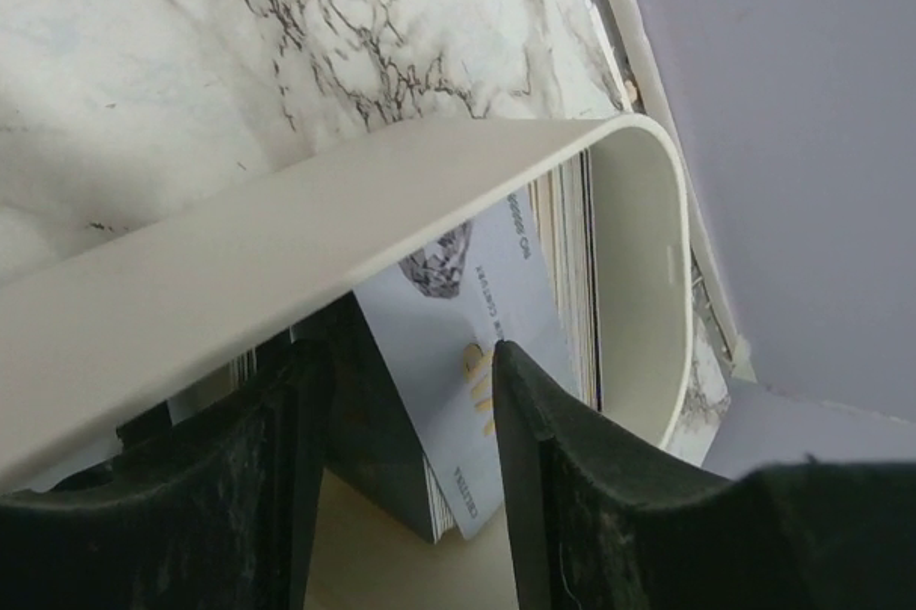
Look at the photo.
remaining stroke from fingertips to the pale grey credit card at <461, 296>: 1 cm
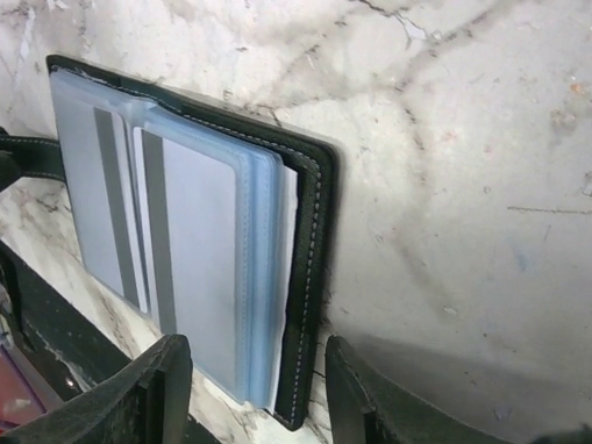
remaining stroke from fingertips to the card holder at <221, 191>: 3 cm
